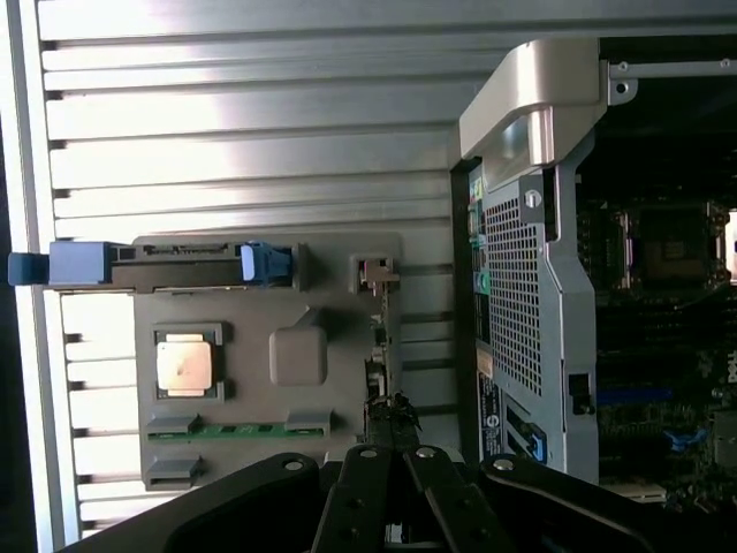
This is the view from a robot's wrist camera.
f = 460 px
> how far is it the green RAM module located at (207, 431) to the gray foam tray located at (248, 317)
0.095m.
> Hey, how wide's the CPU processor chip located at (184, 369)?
0.042m.
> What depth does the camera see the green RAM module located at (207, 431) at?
0.358m.
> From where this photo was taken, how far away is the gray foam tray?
0.371m.
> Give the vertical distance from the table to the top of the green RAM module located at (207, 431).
0.033m.
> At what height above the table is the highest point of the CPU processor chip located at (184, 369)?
0.024m.
